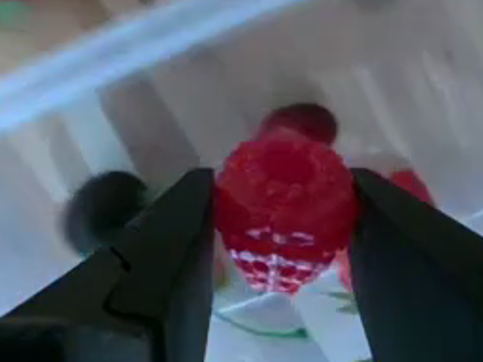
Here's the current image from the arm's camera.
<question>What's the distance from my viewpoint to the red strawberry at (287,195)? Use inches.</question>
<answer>Approximately 3.6 in</answer>
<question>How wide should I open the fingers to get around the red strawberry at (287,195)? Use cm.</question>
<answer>Approximately 2.2 cm</answer>
